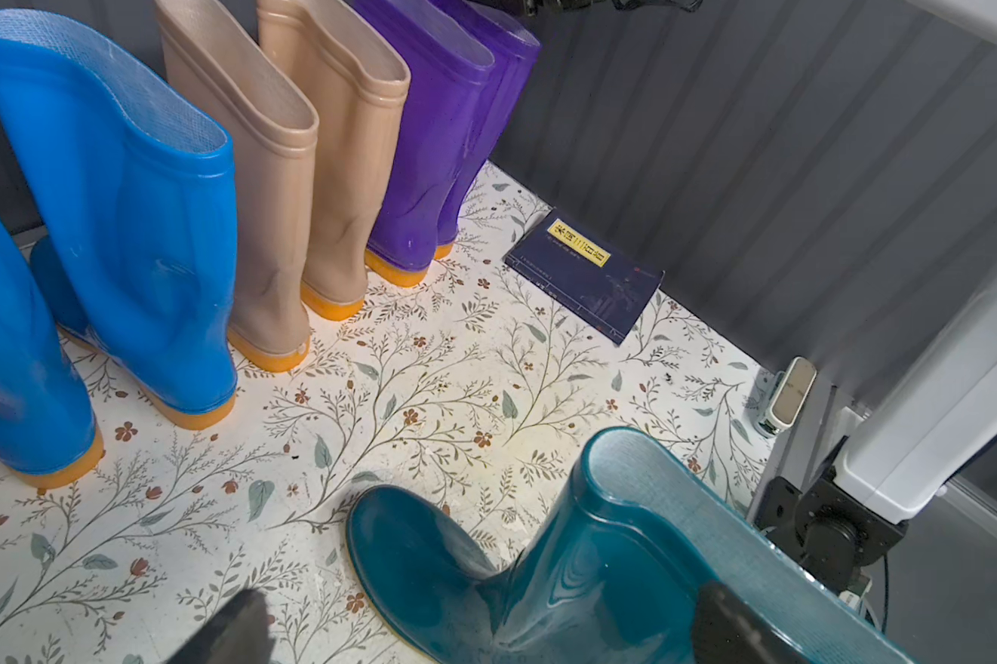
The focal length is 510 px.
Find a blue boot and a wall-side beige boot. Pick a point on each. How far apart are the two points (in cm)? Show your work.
Blue boot: pixel (122, 155), depth ≈ 28.1 cm
Wall-side beige boot: pixel (223, 75), depth ≈ 30.9 cm
Offset in the image plane ≈ 6.8 cm
Depth offset = 30.9 - 28.1 = 2.8 cm
Total distance = sqrt(offset in the image plane^2 + depth offset^2) = sqrt(6.8^2 + 2.8^2) = 7.4 cm
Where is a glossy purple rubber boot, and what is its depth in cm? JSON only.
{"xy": [450, 63], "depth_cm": 41.6}
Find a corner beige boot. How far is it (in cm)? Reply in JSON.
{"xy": [329, 50], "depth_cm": 37.8}
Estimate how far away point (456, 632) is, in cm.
33.4
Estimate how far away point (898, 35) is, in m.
0.50
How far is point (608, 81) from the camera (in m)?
0.71
